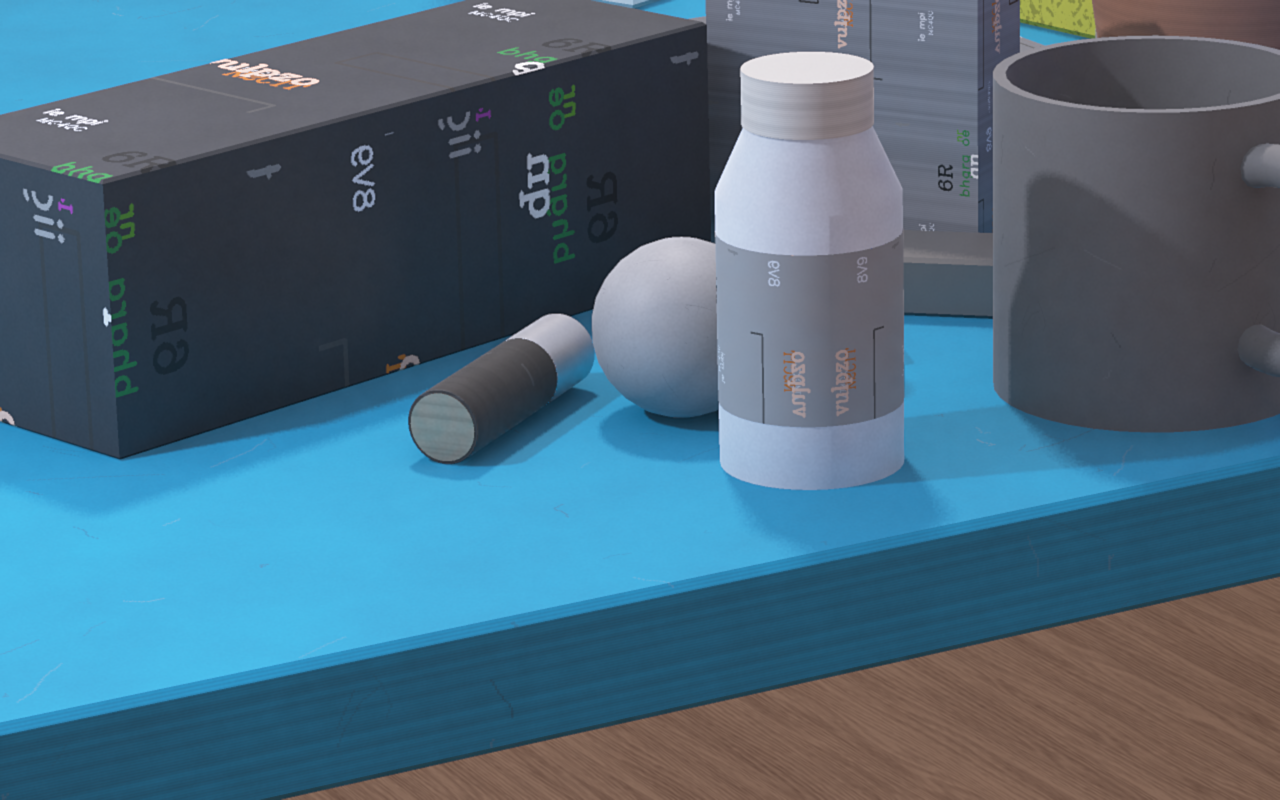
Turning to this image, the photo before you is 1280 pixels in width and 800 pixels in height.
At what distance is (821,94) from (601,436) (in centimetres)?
11.1

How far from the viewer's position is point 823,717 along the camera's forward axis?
288.2cm

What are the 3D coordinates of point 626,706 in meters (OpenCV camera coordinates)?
(-0.003, 0.066, 0.996)

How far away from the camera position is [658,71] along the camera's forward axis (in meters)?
1.191

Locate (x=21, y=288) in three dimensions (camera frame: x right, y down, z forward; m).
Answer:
(-0.146, -0.026, 1.094)

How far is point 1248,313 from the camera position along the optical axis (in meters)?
1.082

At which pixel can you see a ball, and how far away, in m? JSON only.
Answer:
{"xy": [661, 327], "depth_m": 1.081}

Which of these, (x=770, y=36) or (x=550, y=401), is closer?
(x=550, y=401)

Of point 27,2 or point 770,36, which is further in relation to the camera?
point 27,2

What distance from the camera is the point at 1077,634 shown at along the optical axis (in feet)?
9.876

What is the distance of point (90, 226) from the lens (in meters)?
1.070

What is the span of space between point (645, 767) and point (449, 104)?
1.699 meters

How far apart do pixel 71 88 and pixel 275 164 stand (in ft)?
1.139

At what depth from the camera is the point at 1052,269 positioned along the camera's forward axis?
3.557 feet

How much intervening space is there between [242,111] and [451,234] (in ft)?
0.208

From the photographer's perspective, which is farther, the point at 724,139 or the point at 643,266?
the point at 724,139

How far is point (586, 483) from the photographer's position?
106.0 centimetres

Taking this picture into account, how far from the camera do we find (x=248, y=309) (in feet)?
3.621
